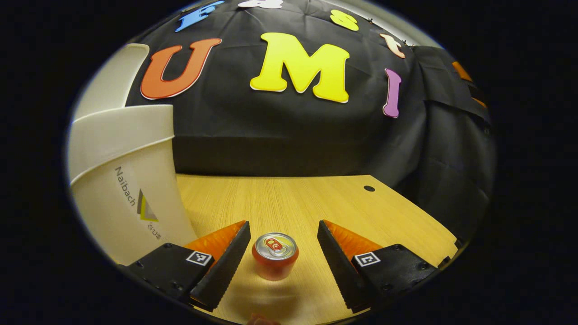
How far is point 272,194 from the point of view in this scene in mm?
450

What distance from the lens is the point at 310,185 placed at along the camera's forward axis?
0.53m

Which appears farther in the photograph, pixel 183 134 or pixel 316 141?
pixel 316 141

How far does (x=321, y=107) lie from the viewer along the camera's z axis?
0.45 m

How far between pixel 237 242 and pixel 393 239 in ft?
1.28

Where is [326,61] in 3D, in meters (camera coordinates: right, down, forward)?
(0.141, -0.438, 0.378)

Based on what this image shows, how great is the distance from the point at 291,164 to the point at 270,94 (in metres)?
0.29

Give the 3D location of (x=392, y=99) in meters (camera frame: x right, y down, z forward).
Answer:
(0.504, -0.365, 0.484)

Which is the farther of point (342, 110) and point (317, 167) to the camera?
point (317, 167)

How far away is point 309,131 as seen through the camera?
483mm

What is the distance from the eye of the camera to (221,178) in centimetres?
49.8

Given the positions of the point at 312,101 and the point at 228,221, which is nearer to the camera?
the point at 228,221

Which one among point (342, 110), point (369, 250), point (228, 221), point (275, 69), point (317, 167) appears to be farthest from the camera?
point (317, 167)

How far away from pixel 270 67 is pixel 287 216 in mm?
510

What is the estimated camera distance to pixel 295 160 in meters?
0.53

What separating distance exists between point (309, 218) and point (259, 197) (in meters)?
0.17

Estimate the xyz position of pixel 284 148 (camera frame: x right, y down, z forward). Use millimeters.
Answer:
(-10, -73, 494)

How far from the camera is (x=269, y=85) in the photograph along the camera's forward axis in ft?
1.25

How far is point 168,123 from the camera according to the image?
12.7 cm

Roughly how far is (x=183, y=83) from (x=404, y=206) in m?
0.93

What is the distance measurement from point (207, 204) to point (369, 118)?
692 millimetres

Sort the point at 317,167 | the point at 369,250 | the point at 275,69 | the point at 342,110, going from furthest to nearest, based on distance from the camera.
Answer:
the point at 317,167, the point at 342,110, the point at 275,69, the point at 369,250

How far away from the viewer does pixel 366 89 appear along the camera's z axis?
0.45 meters
